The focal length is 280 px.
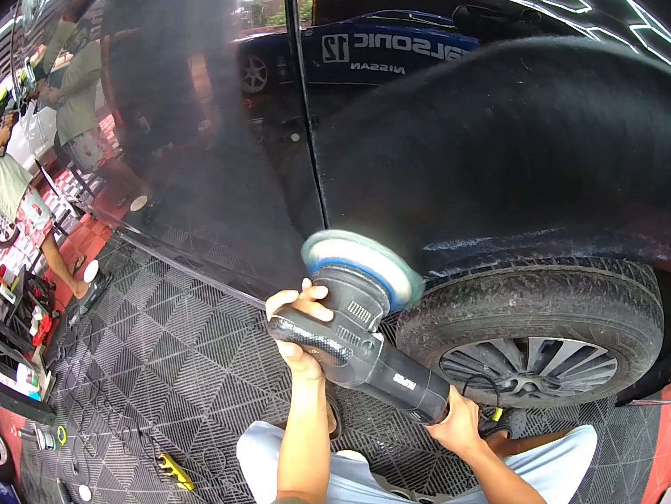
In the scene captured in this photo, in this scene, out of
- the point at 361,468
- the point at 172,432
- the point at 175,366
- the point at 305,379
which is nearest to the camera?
the point at 305,379

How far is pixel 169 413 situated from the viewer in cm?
78.8

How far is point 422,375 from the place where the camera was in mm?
317

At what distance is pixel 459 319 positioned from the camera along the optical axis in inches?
15.56

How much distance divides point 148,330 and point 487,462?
1322mm

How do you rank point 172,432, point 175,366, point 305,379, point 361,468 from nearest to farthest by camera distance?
point 305,379 < point 361,468 < point 172,432 < point 175,366

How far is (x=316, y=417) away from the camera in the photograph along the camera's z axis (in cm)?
30.9

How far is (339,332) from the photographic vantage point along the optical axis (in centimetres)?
26.5

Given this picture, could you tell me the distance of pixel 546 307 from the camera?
0.287 meters

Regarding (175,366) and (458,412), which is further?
(175,366)

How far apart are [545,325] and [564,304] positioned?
4.4cm

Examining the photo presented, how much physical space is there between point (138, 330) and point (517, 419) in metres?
1.584

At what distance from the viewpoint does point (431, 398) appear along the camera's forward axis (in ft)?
1.025

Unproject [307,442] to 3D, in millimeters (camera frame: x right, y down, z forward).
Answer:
(-39, 246, 293)

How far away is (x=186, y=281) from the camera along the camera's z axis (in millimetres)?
1136

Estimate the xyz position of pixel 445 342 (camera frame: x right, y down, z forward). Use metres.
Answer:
(0.198, 0.162, 0.448)

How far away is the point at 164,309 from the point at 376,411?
0.997 m

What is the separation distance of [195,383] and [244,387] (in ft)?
0.713

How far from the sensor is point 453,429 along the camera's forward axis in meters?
0.320

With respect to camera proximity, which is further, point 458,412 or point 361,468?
point 361,468

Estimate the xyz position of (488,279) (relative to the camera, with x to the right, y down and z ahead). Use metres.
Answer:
(0.227, 0.039, 0.360)

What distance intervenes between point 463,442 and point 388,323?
13.24 inches
